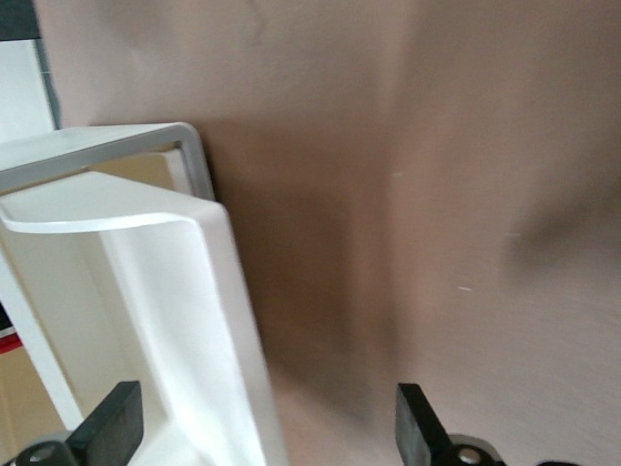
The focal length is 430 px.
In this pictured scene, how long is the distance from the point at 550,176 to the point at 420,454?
10.0 cm

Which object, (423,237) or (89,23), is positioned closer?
(423,237)

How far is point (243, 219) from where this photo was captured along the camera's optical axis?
0.32 meters

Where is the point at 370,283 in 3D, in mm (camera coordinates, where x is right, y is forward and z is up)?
(33, 237, -28)

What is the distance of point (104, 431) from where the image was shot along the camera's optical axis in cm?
12.0

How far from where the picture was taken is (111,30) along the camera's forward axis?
0.40m

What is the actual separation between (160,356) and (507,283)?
30.8 cm

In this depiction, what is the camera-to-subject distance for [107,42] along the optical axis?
423 millimetres

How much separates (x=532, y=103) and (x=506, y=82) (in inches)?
0.46

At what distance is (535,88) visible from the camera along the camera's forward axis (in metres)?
0.14

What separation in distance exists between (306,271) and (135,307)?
0.580 feet

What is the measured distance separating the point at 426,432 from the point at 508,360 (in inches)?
3.32

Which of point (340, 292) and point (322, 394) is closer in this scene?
point (340, 292)

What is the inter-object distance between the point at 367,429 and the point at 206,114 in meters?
0.25

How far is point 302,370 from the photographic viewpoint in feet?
1.09

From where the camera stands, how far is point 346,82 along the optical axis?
20.4 cm

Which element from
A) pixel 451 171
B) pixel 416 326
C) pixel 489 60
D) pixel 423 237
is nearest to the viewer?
pixel 489 60

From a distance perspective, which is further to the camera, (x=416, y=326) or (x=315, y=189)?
(x=315, y=189)

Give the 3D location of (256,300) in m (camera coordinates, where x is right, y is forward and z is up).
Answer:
(-0.044, 0.353, -0.055)

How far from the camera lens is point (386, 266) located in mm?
223

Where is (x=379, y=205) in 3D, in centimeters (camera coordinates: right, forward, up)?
(3.4, 21.3, 1.3)

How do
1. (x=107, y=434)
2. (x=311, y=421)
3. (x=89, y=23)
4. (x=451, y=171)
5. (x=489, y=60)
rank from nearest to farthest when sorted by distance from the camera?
(x=107, y=434) < (x=489, y=60) < (x=451, y=171) < (x=311, y=421) < (x=89, y=23)

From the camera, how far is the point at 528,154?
0.496 ft
